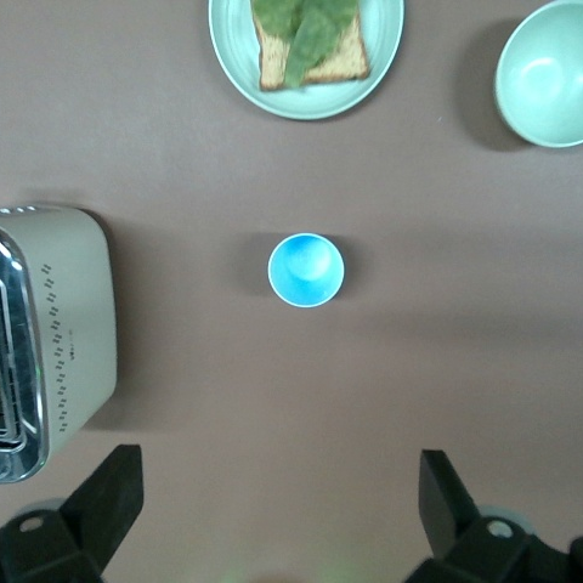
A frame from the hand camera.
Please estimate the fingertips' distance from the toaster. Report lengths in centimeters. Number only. 35.0
